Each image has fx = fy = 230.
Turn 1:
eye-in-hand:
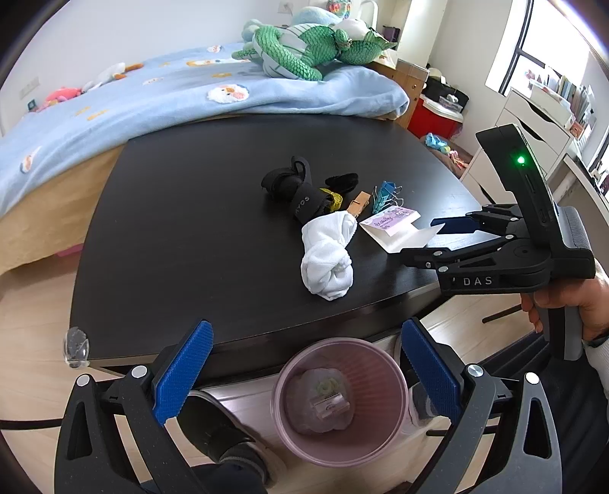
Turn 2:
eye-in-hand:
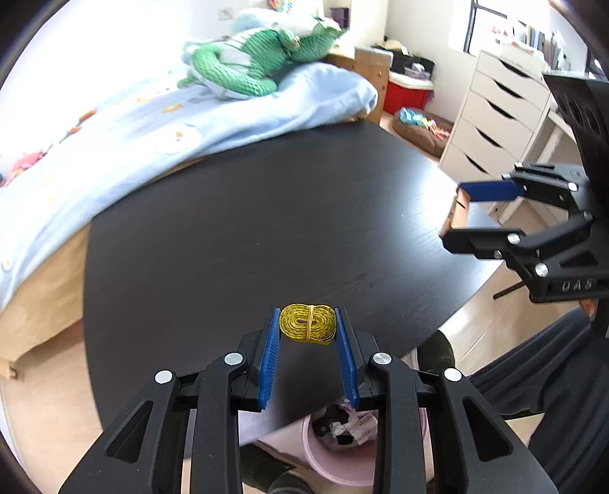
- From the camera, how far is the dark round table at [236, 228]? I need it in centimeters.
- 26.3 cm
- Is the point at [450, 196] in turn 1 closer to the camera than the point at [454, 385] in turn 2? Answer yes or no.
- No
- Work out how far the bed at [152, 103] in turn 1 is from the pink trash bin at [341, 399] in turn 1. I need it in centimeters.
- 72.9 cm
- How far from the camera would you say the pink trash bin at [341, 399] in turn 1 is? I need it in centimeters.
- 43.1 cm
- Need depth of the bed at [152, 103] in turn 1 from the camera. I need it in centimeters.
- 31.2 cm
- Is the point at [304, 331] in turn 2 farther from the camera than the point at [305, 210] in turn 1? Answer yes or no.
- No
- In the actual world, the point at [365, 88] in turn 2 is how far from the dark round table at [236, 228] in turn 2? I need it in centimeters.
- 38.4 cm
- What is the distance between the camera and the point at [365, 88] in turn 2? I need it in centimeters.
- 37.2 cm
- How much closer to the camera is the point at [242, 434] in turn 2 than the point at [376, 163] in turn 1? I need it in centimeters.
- 18.3 cm
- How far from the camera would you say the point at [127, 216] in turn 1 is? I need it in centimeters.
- 20.6 cm
